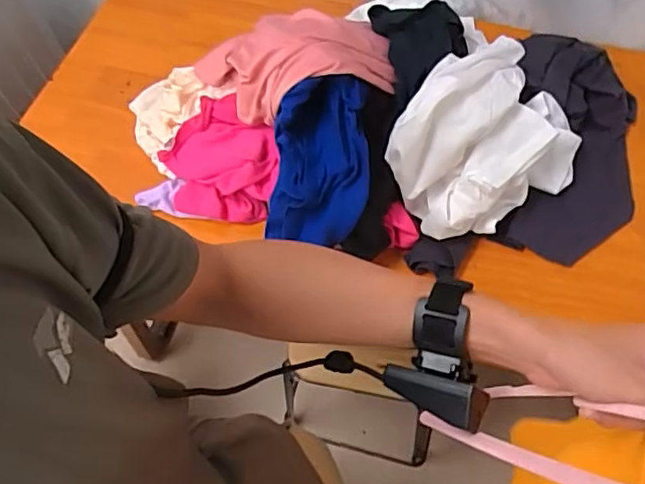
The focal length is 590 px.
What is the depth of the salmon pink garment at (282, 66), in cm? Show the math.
Edges: (204, 84), (385, 38)
Actual span ≈ 25.4 cm
Apparent span = √((385 - 204)² + (84 - 38)²) = 187 px
Distance = focal length × actual span / apparent span = 590 × 25.4 / 187 = 80.1 cm
